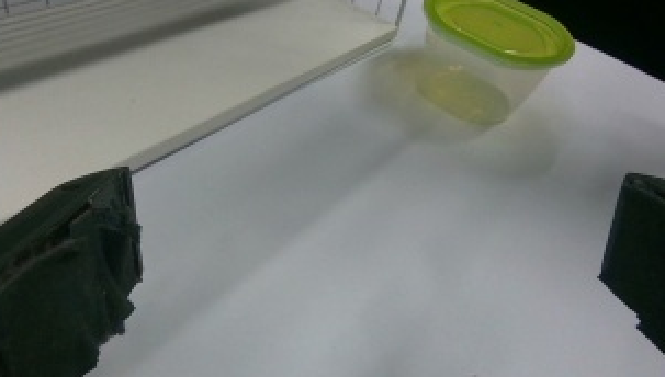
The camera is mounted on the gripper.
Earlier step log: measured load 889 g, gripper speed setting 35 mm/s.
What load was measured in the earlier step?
889 g

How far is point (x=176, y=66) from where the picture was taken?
About 289 mm

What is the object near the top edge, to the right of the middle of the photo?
A lidded food container

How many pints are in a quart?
Two pints

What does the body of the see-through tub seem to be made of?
It seems to be made of clear plastic.

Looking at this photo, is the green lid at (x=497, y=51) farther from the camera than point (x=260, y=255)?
Yes

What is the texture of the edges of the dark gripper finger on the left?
Its edges look rough and jagged, as if torn or worn.

